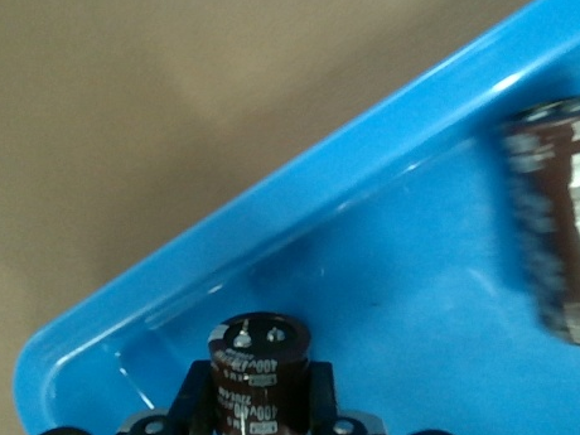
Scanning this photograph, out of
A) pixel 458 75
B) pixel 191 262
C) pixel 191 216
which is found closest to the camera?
pixel 458 75

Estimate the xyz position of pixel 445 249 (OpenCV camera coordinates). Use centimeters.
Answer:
(4.9, 1.0, 15.3)

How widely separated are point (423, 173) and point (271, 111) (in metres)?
0.050

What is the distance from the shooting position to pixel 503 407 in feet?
0.548

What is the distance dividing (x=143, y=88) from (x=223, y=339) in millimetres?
82

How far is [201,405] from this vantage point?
0.136 m

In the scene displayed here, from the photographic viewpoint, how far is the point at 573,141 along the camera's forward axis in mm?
113

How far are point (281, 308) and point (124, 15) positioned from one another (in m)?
0.106

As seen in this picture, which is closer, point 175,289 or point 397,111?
point 397,111

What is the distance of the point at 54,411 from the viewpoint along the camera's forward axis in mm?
164

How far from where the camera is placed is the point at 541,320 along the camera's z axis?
5.45 inches

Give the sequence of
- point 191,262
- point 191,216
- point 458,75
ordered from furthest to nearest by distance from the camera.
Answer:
point 191,216, point 191,262, point 458,75

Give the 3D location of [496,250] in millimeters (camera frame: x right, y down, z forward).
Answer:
(64, 10, 151)

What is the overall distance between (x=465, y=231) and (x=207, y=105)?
0.089 metres

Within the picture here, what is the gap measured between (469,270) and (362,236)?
0.116ft

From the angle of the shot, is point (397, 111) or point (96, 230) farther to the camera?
point (96, 230)

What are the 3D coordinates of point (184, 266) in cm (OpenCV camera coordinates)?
(-3.0, 1.4, 13.8)

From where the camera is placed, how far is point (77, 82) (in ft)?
0.515

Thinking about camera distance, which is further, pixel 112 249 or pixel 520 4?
pixel 112 249

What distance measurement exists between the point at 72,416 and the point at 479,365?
14.1cm

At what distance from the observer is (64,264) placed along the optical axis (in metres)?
0.179

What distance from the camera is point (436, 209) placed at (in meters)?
0.150

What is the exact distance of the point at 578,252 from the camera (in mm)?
121
